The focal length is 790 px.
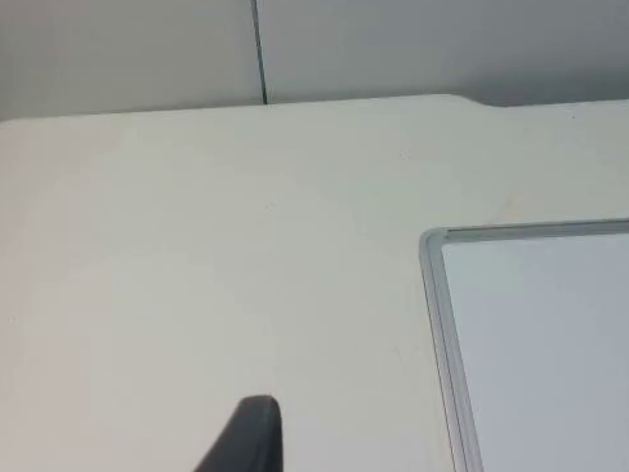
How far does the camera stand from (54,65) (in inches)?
30.71

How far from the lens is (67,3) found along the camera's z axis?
733mm

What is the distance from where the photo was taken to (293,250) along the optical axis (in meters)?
0.664

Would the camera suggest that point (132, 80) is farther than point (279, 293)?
Yes

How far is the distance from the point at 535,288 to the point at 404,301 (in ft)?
0.336

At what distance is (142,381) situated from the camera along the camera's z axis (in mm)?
574

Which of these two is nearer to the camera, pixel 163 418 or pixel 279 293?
pixel 163 418

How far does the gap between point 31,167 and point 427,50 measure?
15.88 inches

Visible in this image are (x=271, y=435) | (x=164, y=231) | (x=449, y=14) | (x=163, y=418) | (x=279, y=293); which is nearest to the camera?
(x=271, y=435)

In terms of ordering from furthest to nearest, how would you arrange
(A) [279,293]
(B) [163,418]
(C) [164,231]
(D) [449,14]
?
(D) [449,14] → (C) [164,231] → (A) [279,293] → (B) [163,418]

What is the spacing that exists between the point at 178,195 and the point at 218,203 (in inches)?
1.56

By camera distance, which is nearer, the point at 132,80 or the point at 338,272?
the point at 338,272

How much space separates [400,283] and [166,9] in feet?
1.123

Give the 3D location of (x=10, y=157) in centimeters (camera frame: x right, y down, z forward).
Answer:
(-29.5, -7.6, 77.6)

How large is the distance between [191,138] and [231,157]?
0.177ft

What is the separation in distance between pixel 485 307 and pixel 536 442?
0.386 feet

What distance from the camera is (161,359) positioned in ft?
1.926

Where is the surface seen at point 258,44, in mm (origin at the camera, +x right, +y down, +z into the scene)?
(-55, -189, 779)

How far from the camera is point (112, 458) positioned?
20.87 inches

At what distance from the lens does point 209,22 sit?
0.754m

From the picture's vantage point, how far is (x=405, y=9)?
758mm

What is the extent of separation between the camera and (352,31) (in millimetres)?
774

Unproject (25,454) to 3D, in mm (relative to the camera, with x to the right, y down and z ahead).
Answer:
(-193, 146, 535)
